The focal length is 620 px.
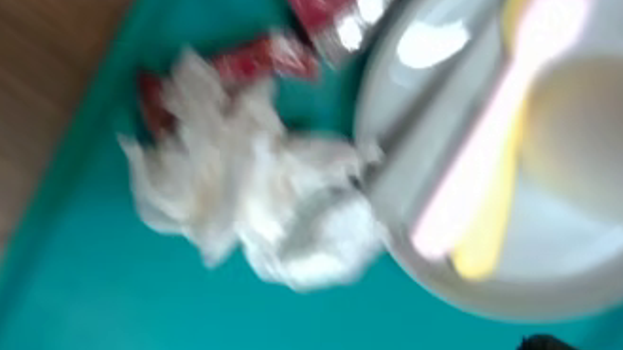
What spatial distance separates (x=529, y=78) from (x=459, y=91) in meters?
0.03

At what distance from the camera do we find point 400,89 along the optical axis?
0.954 feet

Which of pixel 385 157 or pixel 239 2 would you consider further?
pixel 385 157

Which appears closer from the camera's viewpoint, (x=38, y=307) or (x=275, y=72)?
(x=275, y=72)

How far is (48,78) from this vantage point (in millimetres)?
271

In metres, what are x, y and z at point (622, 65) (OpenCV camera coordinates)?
(0.135, -0.049, 0.290)

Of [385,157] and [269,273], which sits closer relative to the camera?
[269,273]

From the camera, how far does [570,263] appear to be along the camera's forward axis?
33.5 centimetres

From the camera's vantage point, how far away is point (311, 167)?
256mm

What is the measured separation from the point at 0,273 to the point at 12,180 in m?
0.04

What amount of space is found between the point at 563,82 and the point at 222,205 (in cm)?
16.4

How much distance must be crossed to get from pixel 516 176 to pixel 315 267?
0.12 m

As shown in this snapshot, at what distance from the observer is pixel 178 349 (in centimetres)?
32.1

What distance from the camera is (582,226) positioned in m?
0.33

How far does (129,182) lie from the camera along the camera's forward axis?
0.949 ft

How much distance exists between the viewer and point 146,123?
261mm

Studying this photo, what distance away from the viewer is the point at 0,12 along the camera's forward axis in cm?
25.9

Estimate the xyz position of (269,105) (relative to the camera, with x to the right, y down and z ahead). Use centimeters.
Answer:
(-1.8, -3.0, 26.2)

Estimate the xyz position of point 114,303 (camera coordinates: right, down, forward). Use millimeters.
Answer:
(-101, 66, 308)

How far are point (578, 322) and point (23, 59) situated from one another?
1.031 ft

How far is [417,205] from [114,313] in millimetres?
161
